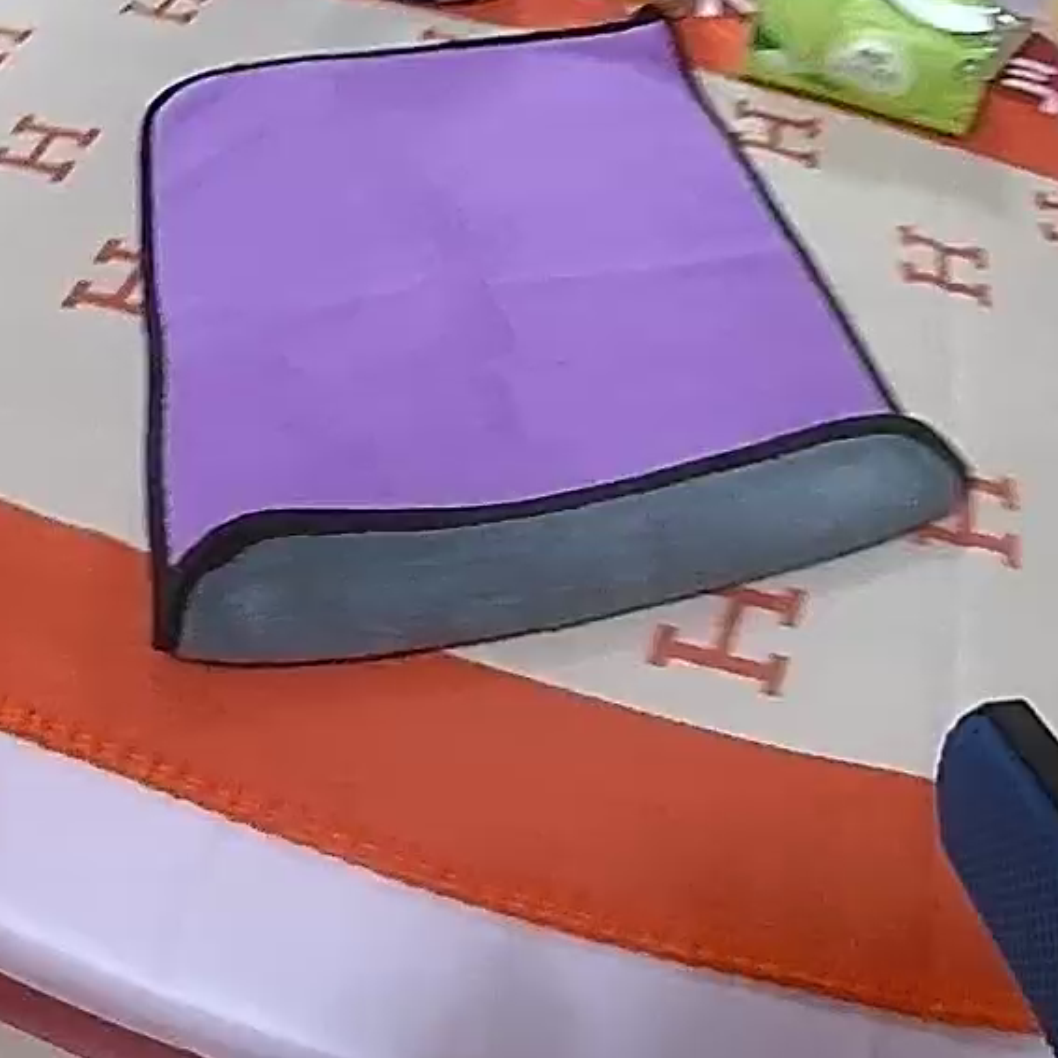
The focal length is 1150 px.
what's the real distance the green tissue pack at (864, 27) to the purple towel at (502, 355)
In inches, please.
11 in
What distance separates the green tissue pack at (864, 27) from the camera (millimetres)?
560 mm
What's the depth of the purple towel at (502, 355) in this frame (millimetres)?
448 mm
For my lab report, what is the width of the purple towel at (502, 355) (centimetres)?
29 cm
